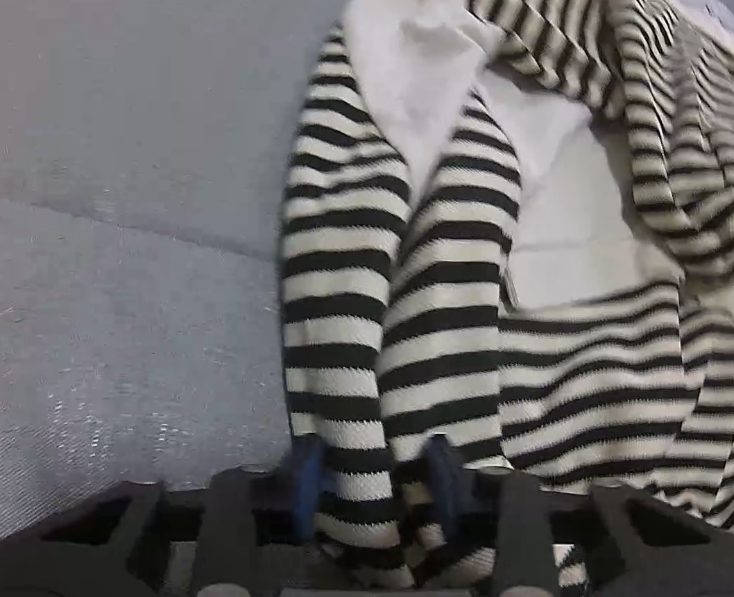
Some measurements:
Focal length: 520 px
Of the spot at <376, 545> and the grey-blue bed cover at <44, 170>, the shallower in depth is the spot at <376, 545>.
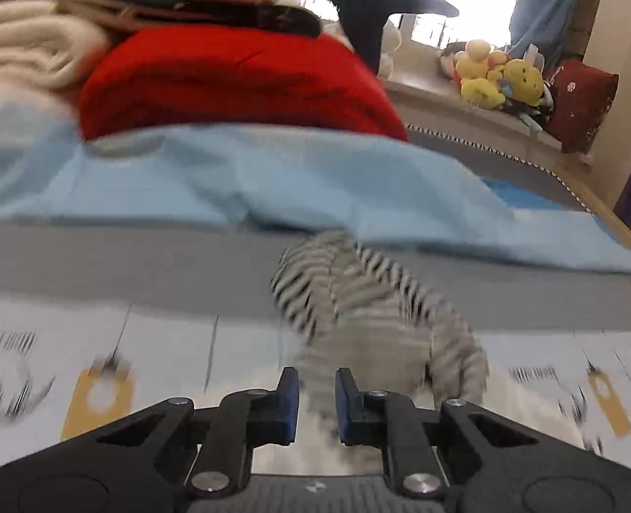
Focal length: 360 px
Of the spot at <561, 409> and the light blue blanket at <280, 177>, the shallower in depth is the spot at <561, 409>.
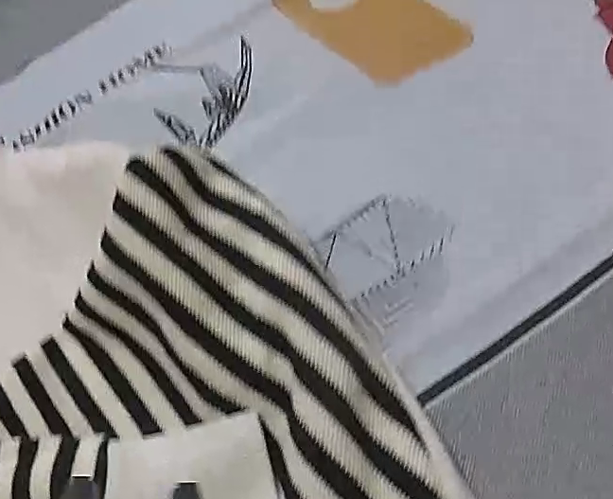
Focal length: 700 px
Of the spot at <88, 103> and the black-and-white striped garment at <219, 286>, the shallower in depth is the black-and-white striped garment at <219, 286>.
